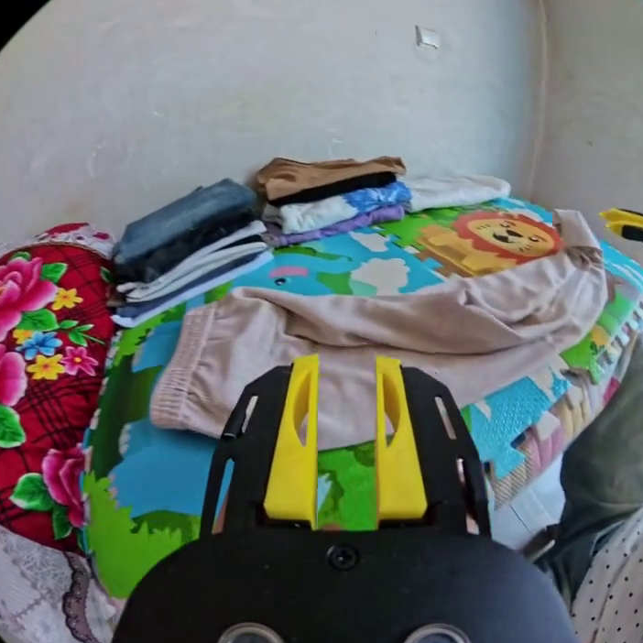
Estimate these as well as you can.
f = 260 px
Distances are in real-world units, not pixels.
**Checking: how far is pixel (309, 201) from pixel (408, 261)?**
32.0 cm

**How far into the scene is pixel (165, 539), counting from the camera?**
19.8 cm

**Work out how far pixel (165, 539) is from pixel (571, 271).**
89.0 cm

**Can you estimate how far pixel (386, 501) is from pixel (579, 404)?**
40.7 cm

